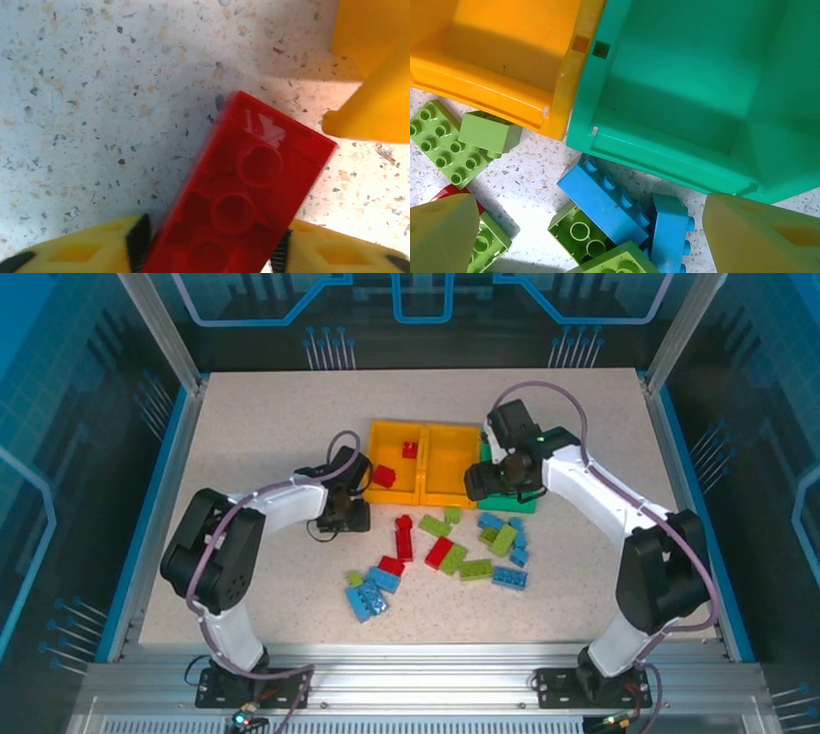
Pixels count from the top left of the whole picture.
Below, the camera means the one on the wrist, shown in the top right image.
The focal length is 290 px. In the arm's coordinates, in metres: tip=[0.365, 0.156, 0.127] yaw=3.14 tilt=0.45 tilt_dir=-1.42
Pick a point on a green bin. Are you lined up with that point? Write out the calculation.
Green bin: at (702, 32)
Where the gripper would land: (599, 157)
Gap right in the picture ≈ 0.070 m
Gap up in the picture ≈ 0.080 m
Picture right, in the arm's axes = (cos(yaw), sin(yaw)) = (cos(3.14), sin(3.14)) = (-1.000, 0.002)
Picture up, in the arm's axes = (-sin(yaw), cos(yaw)) = (-0.002, -1.000)
Move = gap right × picture right + gap up × picture up = 0.070 × (-1.000, 0.002) + 0.080 × (-0.002, -1.000) = (-0.070, -0.080) m
New position = tip + move = (0.365, 0.156) + (-0.070, -0.080) = (0.295, 0.076) m
Distance to move = √((-0.070)² + (-0.080)²) = 0.106 m
Lined up (within 0.02 m)? 0.106 ≥ 0.02, so no
